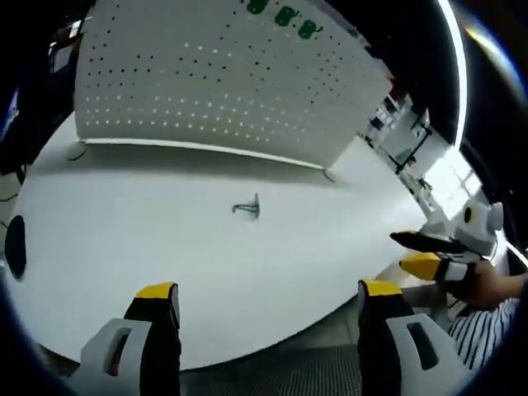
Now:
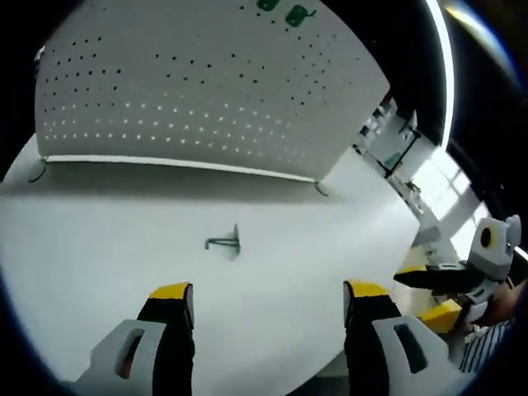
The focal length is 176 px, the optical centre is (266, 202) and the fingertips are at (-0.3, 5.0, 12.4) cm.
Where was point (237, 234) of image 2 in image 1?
[257, 202]
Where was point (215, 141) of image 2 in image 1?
[232, 129]
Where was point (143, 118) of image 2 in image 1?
[169, 109]
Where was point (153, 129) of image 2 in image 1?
[177, 118]
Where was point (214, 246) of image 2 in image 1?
[238, 210]
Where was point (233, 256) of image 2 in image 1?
[254, 222]
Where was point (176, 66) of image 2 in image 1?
[196, 67]
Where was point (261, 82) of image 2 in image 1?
[273, 82]
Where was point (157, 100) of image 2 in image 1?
[180, 94]
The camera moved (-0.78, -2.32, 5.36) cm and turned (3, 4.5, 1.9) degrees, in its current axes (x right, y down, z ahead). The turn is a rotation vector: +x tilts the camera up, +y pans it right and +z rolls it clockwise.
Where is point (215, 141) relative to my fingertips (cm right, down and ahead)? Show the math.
Same point in image 1: (232, 129)
Lens distortion: small
Corrected for the turn = (232, 129) rotated by (-3, -4.5, -1.9) degrees = (216, 140)
Disparity in x = 216 - 215 = 1 px, too small to triangulate
Estimated depth ≈ 28.1 cm
Right of the camera ≈ -8.7 cm
Down from the camera ≈ -10.4 cm
Offset = (right, down, depth) - fingertips = (-8.7, -10.4, 28.1) - (-0.3, 5.0, 12.4) = (-8.4, -15.4, 15.7) cm
Is that point where the fingertips would close? no
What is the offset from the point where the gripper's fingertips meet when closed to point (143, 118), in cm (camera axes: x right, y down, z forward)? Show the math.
Same point in image 1: (169, 109)
Lens distortion: too large to triangulate
Estimated depth ≈ 19.1 cm
Right of the camera ≈ -18.1 cm
Down from the camera ≈ -12.4 cm
Offset = (right, down, depth) - fingertips = (-18.1, -12.4, 19.1) - (-0.3, 5.0, 12.4) = (-17.8, -17.4, 6.7) cm
Is that point where the fingertips would close? no
